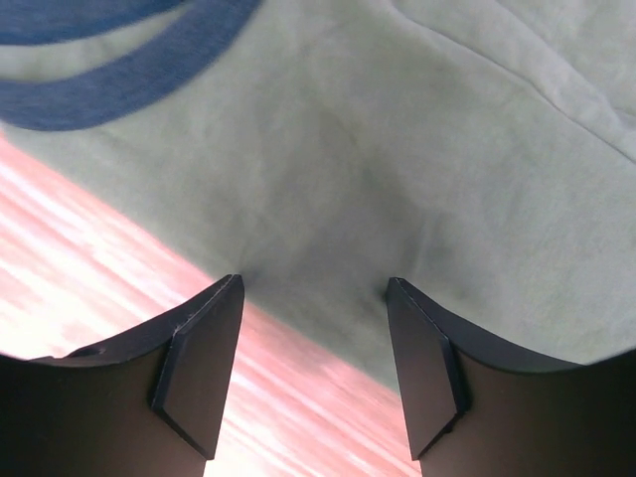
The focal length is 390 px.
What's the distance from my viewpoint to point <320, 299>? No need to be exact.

6 in

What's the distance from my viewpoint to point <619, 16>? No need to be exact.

5 in

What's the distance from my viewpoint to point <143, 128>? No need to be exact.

6 in

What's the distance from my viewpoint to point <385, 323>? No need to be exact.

6 in

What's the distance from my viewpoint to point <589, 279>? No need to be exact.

6 in

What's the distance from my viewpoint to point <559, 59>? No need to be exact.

5 in

